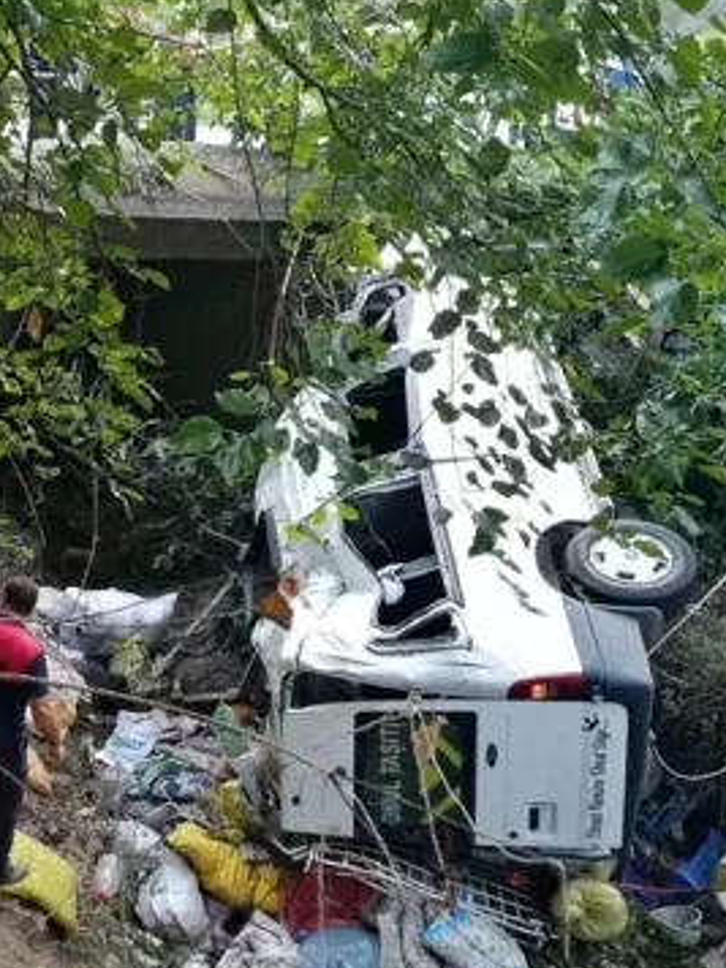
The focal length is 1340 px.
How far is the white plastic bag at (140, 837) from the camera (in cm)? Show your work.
Edges: (111, 841), (163, 841)
Physical size ≈ 24.7 cm
Apparent size = 163 − 111 = 52 px
Distance from the camera = focal length × physical size ÷ apparent size = 1340 × 24.7 ÷ 52 = 636.5 cm
